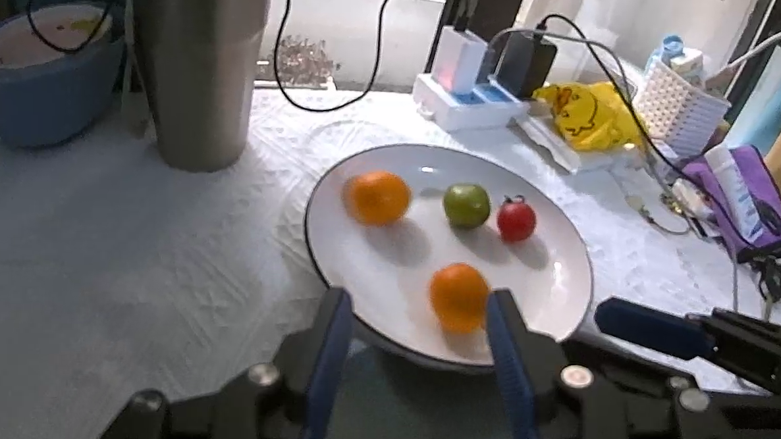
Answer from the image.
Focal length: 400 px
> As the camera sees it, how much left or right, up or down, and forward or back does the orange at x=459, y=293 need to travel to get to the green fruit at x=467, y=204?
right: 12 millimeters; up: 42 millimeters; forward: 67 millimeters
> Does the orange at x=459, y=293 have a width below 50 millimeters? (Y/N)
Y
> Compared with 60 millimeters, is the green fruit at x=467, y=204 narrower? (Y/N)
Y
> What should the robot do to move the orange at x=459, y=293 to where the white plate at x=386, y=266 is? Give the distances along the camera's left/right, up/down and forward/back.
left: 38 millimeters; up: 6 millimeters; forward: 43 millimeters
